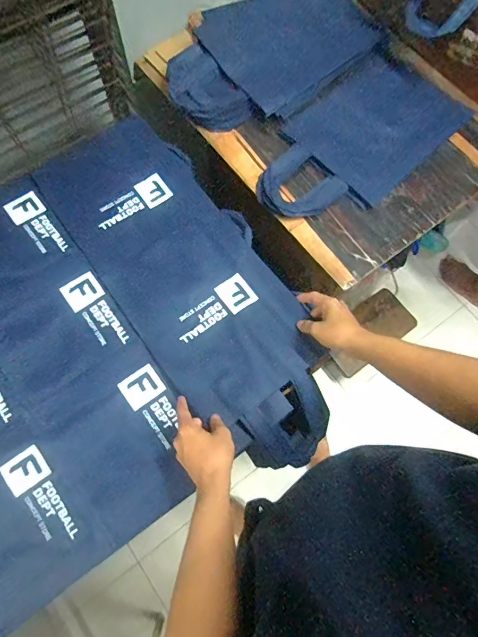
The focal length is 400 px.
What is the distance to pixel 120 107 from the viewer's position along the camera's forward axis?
0.80 metres

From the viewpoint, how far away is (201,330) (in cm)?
66.6

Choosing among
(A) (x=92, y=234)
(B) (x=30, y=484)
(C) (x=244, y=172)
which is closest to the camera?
(B) (x=30, y=484)

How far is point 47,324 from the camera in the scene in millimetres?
674

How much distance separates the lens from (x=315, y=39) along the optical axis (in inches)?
37.66

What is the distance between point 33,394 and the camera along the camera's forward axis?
63.0 centimetres

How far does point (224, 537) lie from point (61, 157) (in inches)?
27.95

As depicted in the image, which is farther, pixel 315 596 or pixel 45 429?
pixel 45 429

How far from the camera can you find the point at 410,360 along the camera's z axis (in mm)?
494

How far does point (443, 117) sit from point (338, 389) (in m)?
0.91

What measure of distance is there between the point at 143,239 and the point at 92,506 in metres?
0.45

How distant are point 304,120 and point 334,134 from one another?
2.73 inches

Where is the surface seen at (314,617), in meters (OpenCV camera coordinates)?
(0.069, 0.277, 0.359)

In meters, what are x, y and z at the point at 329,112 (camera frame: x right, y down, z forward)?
(0.193, -0.439, 0.869)

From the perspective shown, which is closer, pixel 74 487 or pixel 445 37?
pixel 74 487

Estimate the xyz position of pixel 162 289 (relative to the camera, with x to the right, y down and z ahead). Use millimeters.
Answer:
(-135, -50, 693)

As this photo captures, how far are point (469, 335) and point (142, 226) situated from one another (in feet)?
4.66

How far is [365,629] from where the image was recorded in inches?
13.51

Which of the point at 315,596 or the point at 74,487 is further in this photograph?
the point at 74,487

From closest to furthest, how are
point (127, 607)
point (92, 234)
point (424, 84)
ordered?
point (92, 234) → point (424, 84) → point (127, 607)

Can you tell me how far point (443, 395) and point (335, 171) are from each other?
51.8 centimetres

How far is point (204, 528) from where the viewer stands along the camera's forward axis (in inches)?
16.91

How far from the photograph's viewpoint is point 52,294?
0.69m
